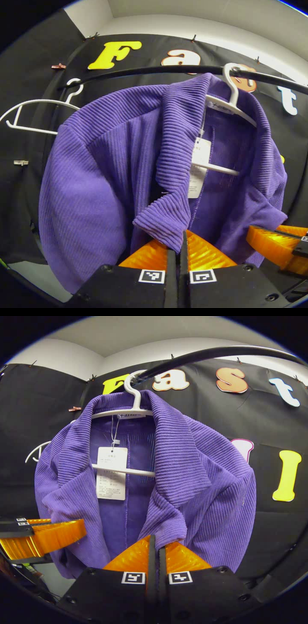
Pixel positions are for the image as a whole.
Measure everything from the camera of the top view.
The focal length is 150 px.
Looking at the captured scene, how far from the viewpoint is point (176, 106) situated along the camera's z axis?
0.432ft

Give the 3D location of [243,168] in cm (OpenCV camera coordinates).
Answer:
(12.1, 2.1, 17.6)

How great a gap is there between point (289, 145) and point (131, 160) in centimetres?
86.4

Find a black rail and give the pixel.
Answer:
(299, 89)

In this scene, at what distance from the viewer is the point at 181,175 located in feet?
0.393

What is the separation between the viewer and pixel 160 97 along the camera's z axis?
0.148 m

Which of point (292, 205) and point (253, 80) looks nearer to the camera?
point (253, 80)

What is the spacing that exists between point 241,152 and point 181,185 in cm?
12.1

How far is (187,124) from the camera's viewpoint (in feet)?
0.420

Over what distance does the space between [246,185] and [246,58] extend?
1078 millimetres

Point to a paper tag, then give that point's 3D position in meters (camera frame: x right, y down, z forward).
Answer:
(199, 171), at (0.057, 0.025, 0.181)

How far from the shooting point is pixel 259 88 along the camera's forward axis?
64.3 cm

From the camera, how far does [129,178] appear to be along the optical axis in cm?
14.6

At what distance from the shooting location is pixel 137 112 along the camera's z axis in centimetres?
15.0

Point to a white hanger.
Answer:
(230, 104)

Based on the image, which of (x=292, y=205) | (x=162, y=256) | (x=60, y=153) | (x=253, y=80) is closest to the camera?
(x=162, y=256)

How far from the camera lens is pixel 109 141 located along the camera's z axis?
13.9 centimetres

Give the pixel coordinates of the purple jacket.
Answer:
(103, 168)

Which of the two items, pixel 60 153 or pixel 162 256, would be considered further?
pixel 60 153

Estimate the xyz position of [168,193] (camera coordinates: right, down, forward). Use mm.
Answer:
(11, 37, 119)

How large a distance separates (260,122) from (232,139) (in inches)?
1.93
